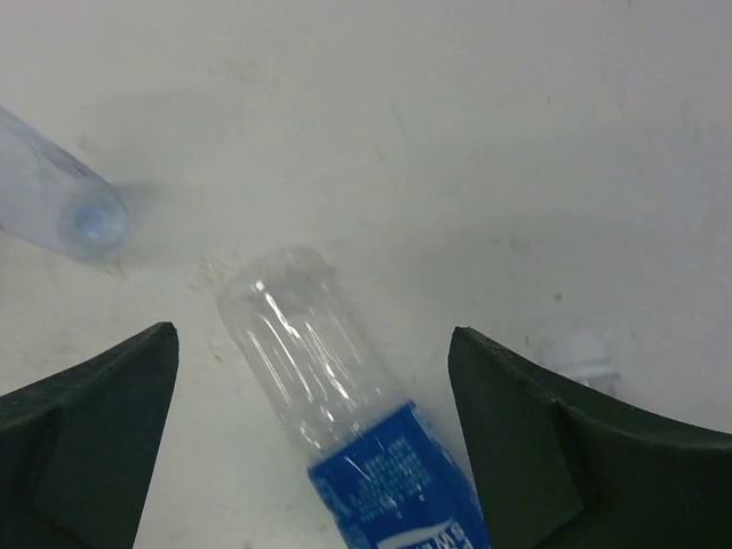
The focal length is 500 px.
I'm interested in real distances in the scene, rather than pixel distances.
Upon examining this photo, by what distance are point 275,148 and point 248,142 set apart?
0.063 feet

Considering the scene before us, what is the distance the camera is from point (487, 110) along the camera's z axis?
315 mm

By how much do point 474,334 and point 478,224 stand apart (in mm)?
170

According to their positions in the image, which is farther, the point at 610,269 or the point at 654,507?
the point at 610,269

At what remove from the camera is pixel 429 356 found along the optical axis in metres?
0.284

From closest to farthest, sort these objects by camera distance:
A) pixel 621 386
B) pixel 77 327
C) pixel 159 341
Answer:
pixel 159 341 < pixel 621 386 < pixel 77 327

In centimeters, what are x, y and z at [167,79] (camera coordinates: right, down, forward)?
(-14.2, -14.0, 34.2)

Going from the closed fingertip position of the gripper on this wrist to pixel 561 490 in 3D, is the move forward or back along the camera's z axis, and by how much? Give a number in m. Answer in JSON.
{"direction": "back", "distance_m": 0.064}

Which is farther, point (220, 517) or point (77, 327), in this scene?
point (77, 327)

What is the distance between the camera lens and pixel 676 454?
0.194 ft

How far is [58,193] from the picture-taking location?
25.3 centimetres

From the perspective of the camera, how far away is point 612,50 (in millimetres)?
317

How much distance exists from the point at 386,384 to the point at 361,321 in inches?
1.50

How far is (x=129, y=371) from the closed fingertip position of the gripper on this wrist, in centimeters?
5.5

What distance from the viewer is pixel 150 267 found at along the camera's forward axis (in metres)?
0.311

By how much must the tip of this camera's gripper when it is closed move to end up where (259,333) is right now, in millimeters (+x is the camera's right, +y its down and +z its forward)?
(-48, 17, 146)

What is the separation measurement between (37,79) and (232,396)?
28.7 centimetres

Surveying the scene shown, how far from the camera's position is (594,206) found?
296 mm

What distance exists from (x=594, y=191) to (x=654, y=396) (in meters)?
0.116

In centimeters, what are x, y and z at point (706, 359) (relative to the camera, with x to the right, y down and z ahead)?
(17.7, 4.4, 27.3)

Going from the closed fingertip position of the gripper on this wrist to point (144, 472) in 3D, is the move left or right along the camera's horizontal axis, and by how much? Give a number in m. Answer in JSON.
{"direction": "left", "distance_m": 0.038}

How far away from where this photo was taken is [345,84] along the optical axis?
0.328 meters

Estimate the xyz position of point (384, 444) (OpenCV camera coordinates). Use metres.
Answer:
(0.008, 0.076, 0.223)

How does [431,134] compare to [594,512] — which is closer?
[594,512]

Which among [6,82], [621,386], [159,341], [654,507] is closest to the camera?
[654,507]

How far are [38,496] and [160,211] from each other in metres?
0.273

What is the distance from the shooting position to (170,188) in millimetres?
322
